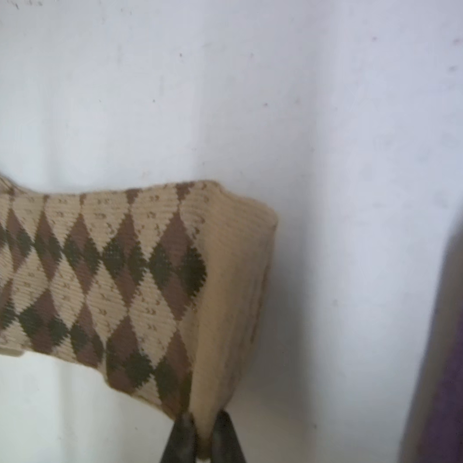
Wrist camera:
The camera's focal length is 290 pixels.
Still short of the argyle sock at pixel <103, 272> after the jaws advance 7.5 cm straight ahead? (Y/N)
N

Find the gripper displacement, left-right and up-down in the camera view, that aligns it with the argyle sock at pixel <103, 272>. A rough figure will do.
left: 4 cm and up: 2 cm

